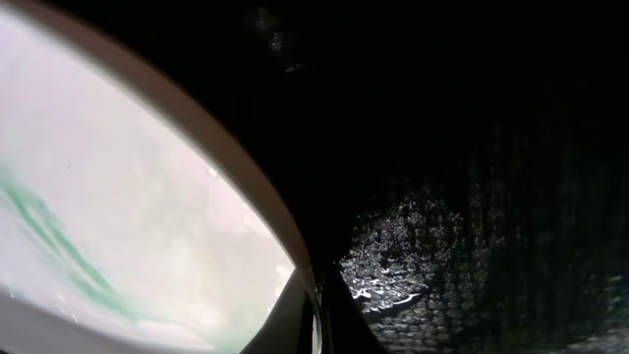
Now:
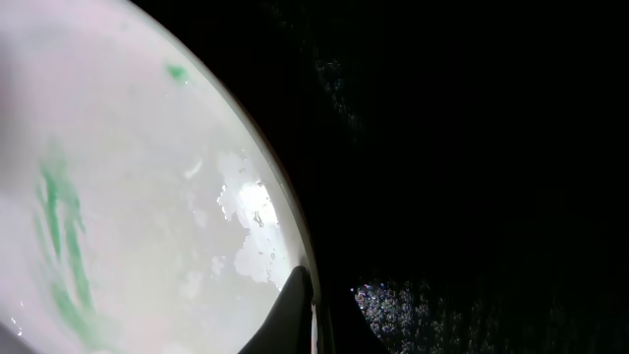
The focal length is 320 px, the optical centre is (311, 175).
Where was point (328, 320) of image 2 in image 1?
on the gripper
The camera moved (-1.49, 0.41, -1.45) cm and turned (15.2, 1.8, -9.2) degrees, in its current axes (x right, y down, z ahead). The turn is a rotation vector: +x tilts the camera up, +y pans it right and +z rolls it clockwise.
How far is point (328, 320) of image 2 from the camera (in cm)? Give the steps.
In image 1: it moves with the camera, so can't triangulate
Depth by eye ≈ 7.1 cm
